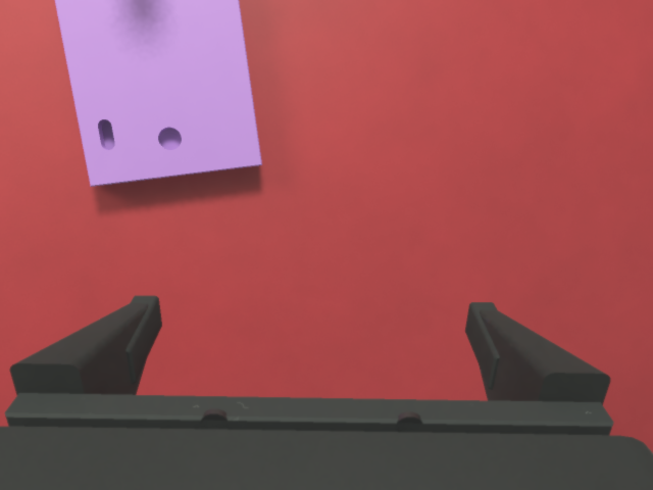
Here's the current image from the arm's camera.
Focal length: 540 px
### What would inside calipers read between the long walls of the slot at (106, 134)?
0.006 m.

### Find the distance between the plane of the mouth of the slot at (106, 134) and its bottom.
0.009 m.

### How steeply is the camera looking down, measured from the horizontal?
76 deg.

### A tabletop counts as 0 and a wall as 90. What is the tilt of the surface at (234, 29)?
0 deg.

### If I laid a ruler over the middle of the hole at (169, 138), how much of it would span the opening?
0.010 m.

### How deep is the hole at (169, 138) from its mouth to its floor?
0.006 m.

